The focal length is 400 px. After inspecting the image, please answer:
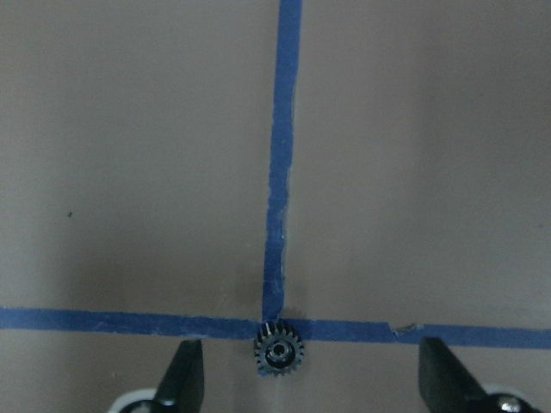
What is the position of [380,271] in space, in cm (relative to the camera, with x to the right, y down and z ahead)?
(4.8, 2.9, 18.6)

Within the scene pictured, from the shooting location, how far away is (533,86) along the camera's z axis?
0.597 ft

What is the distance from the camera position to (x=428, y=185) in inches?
7.23

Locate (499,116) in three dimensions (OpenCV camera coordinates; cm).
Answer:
(10.2, -4.2, 18.2)

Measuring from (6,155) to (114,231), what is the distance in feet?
0.189

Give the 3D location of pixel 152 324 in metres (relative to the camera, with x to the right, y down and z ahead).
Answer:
(-0.058, 0.054, 0.184)

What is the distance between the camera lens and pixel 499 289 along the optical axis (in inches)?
7.42

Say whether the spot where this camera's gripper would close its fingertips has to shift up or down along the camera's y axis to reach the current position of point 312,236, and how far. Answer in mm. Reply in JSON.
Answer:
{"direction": "up", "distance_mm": 45}

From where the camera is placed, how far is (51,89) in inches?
6.90

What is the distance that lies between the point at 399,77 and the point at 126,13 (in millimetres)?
123

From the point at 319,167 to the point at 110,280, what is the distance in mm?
109

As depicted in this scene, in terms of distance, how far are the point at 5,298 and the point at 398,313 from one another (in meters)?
0.181

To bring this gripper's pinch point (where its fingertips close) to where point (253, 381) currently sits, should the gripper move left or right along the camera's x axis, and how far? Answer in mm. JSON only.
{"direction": "left", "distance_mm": 24}

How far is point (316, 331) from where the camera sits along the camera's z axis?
187 millimetres

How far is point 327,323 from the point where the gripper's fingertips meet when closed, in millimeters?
29

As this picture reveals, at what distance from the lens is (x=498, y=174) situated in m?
0.184

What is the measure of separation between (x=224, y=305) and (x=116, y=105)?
0.336 feet

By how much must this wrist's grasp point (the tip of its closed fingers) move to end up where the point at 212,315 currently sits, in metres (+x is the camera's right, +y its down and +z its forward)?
(-0.043, -0.008, 0.025)

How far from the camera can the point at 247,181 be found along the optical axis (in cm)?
18.1

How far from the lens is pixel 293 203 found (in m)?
0.182

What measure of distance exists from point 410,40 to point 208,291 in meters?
0.146

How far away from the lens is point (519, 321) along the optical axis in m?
0.190
